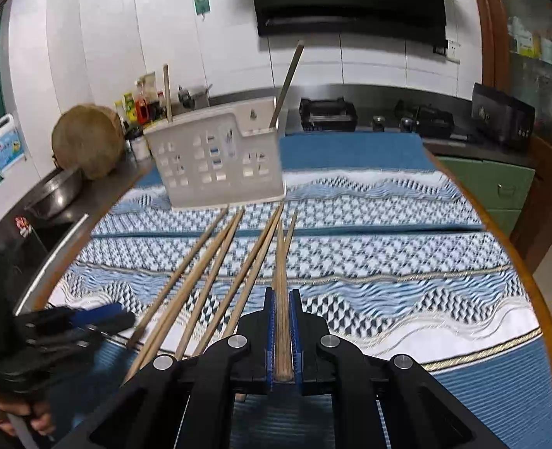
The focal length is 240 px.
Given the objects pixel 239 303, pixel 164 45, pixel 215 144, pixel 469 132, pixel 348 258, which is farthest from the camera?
pixel 164 45

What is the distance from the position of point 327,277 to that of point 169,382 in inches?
7.88

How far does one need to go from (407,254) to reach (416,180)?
0.612 feet

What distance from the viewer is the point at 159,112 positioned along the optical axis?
75.7 cm

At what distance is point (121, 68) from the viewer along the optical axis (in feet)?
2.473

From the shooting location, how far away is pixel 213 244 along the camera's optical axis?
291 mm

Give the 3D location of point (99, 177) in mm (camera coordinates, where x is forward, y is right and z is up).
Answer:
(707, -665, 188)

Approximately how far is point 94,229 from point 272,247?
36.3 cm

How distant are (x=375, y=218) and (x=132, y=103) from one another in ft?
3.312

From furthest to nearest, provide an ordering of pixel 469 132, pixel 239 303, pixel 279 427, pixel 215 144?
pixel 469 132
pixel 215 144
pixel 239 303
pixel 279 427

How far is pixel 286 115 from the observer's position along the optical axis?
0.945 meters

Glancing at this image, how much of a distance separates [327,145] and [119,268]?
459 mm

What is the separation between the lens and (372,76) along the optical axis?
0.918m

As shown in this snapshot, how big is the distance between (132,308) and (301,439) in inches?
8.74

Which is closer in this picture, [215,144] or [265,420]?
[265,420]

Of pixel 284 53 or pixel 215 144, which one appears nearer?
pixel 215 144

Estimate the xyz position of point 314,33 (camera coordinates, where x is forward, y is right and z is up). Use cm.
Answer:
(82.5, 17.1, 87.6)

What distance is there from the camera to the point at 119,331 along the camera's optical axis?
0.532ft

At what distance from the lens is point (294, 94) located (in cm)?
100.3

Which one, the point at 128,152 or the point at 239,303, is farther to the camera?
the point at 128,152

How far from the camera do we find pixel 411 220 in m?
0.277

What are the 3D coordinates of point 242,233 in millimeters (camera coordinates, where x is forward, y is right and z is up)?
(304, -43, -12)

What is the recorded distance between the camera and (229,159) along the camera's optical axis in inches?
12.37
